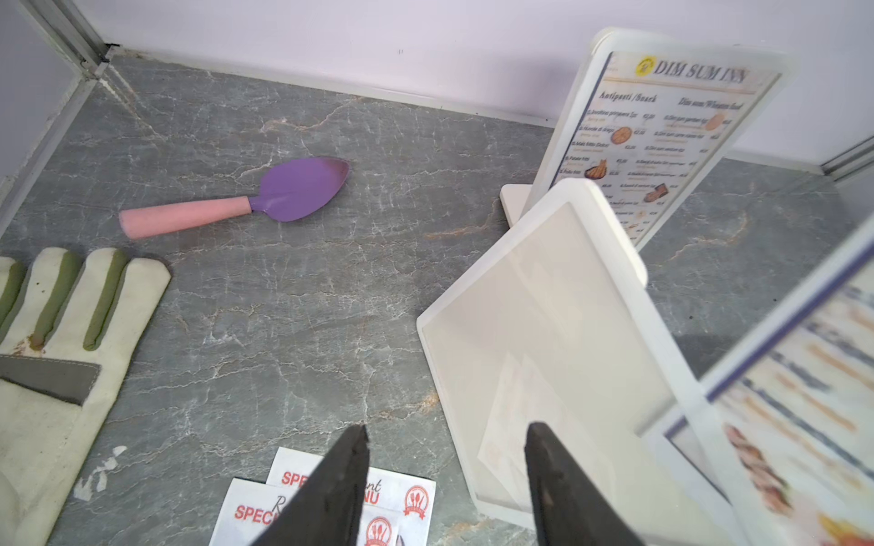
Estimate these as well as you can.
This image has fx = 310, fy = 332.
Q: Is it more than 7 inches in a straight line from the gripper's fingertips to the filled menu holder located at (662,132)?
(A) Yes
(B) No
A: A
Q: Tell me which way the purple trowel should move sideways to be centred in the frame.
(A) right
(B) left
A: A
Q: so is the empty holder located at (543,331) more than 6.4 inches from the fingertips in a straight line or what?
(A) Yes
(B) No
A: B
